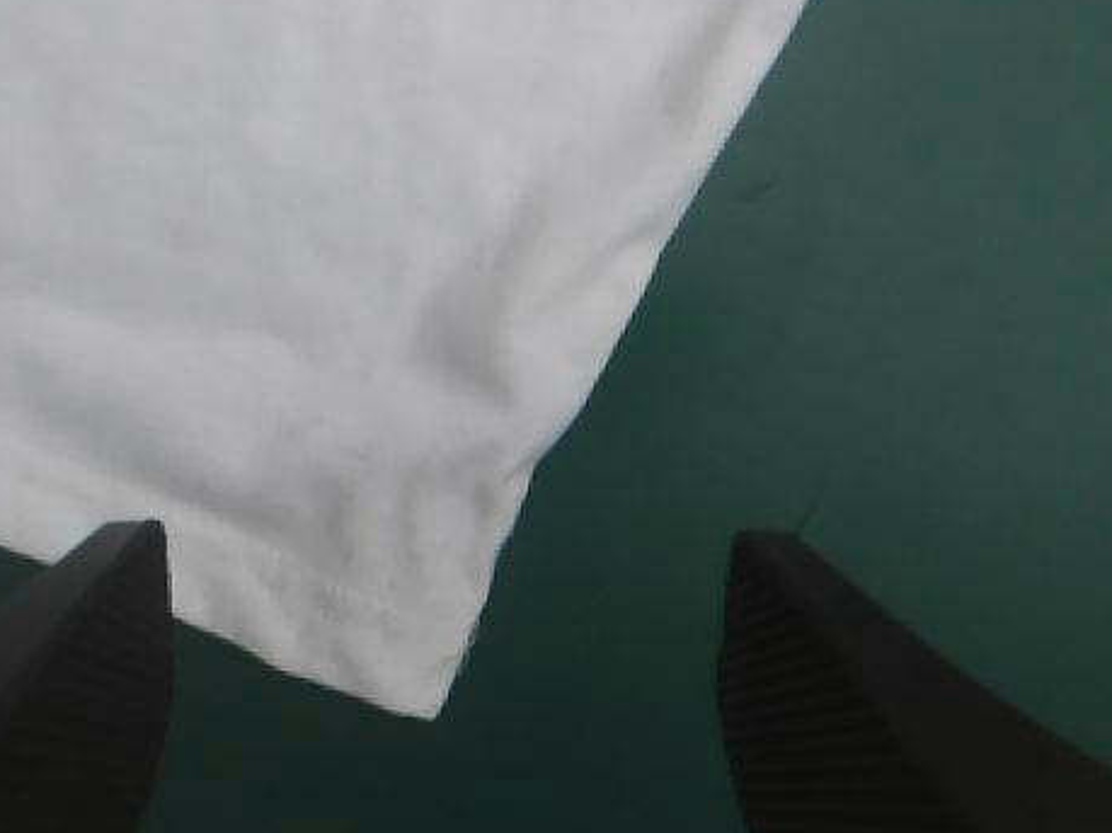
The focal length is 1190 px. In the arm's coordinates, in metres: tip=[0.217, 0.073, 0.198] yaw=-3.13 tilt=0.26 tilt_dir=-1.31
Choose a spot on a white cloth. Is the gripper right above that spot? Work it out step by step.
White cloth: pixel (207, 153)
Going straight down, the gripper lands at: (477, 393)
Offset right in the picture ≈ -0.054 m
Offset up in the picture ≈ 0.047 m
Picture right, in the arm's axes = (cos(yaw), sin(yaw)) = (cos(-3.13), sin(-3.13)) = (-1.000, -0.012)
Picture up, in the arm's axes = (-sin(yaw), cos(yaw)) = (0.012, -1.000)
Move = offset right * picture right + offset up * picture up = -0.054 * (-1.000, -0.012) + 0.047 * (0.012, -1.000) = (0.055, -0.046) m
Goal = tip + move = (0.217, 0.073) + (0.055, -0.046) = (0.272, 0.027) m
Length of the move = sqrt(0.055^2 + (-0.046)^2) = 0.072 m
Lined up (within 0.02 m)? 0.072 >= 0.02, so no
